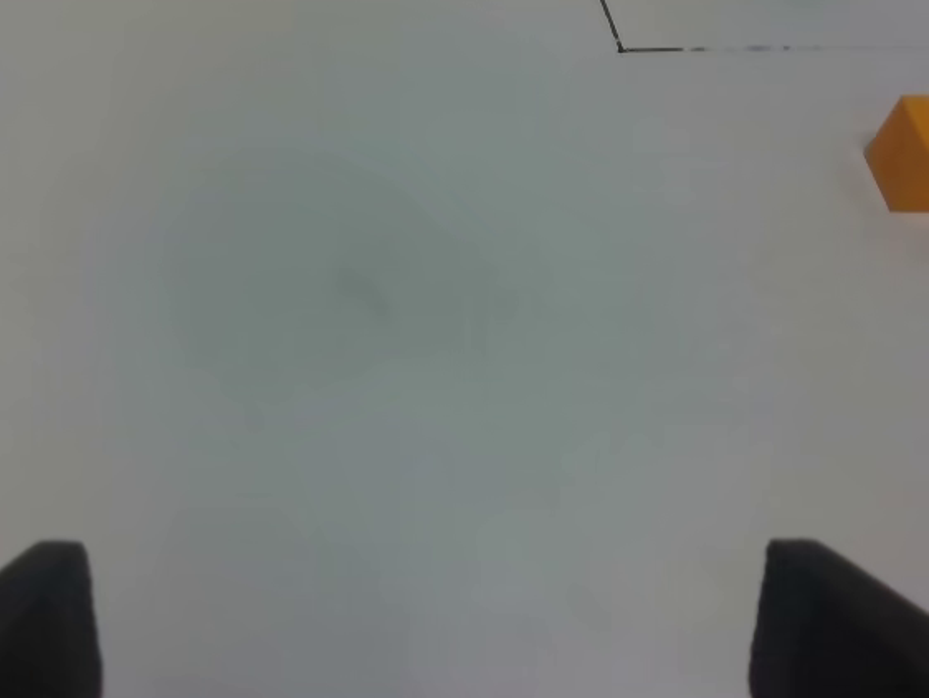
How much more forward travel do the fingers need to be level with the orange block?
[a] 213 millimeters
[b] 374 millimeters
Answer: [b]
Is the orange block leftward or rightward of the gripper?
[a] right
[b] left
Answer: [a]
